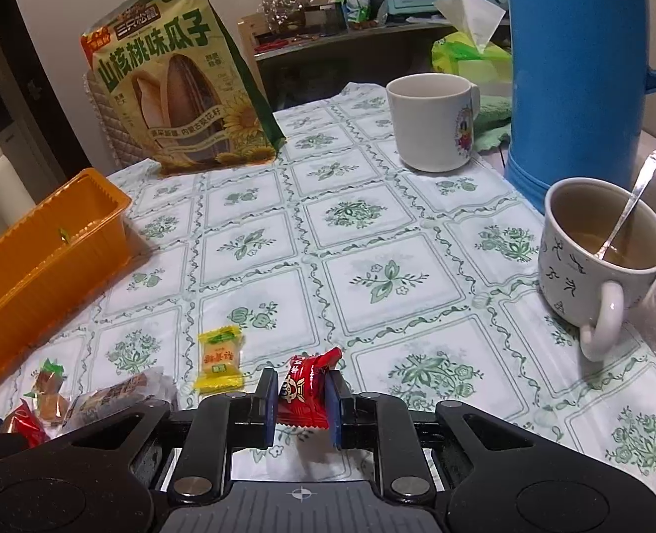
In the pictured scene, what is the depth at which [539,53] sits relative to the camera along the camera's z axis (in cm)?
21.7

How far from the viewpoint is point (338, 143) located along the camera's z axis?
0.443 meters

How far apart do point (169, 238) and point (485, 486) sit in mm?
374

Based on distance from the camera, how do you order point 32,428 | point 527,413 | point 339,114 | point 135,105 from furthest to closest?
1. point 339,114
2. point 135,105
3. point 32,428
4. point 527,413

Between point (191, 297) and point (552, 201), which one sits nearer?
point (552, 201)

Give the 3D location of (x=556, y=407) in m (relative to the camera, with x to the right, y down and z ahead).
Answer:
(0.129, 0.075, 0.167)

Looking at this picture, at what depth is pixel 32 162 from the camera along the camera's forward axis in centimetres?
227.0

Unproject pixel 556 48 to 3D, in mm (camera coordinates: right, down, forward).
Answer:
(170, -162, 200)

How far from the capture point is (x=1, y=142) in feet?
6.180

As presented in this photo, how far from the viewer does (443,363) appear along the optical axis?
20.6 centimetres

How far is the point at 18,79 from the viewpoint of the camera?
1971mm

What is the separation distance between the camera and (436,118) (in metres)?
0.306

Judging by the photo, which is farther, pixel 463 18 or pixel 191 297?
pixel 463 18

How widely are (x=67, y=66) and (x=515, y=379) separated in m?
1.555

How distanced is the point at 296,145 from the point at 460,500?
46.0 centimetres

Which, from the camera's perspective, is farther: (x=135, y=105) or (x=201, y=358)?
(x=135, y=105)

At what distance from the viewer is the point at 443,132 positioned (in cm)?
31.5

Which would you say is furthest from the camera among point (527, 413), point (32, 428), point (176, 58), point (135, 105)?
point (135, 105)

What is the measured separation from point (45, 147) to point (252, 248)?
10.853 ft

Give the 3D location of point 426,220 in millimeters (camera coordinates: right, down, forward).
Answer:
(82, -39, 301)

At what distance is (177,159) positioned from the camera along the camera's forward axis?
0.460 meters

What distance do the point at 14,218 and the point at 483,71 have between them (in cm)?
77.4

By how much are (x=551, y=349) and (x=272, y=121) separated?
389mm
